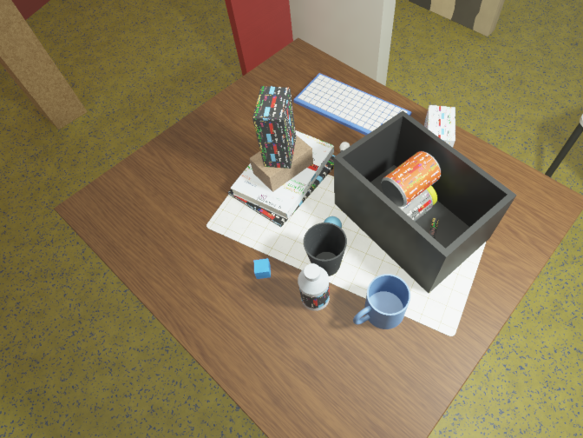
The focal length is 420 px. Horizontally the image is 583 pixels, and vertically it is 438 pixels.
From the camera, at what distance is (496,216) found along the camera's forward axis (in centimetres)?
78.1

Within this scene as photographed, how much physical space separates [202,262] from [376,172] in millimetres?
452

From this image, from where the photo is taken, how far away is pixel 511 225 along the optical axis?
925mm

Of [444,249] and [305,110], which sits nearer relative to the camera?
[444,249]

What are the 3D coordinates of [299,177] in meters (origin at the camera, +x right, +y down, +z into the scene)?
(0.021, -0.098, 1.003)

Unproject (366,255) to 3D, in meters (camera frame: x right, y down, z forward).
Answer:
(0.166, 0.079, 0.920)

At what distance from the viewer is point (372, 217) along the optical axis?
0.87m

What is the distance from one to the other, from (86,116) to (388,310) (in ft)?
6.93

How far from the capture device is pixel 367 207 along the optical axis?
861 millimetres

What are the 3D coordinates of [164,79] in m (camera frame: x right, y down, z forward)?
(-0.712, -0.788, 2.463)

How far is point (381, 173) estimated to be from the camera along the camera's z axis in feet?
3.36

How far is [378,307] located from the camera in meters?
0.85

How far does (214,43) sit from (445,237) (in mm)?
2161

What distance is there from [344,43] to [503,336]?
156.6 cm

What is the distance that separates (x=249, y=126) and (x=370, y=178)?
37.3 centimetres

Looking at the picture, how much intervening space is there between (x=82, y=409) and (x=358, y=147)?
4.529 ft

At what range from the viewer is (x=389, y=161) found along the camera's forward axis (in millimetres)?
1009

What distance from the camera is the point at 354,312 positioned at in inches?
33.78

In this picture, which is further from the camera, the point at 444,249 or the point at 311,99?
the point at 311,99

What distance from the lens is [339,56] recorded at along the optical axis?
224.0 centimetres
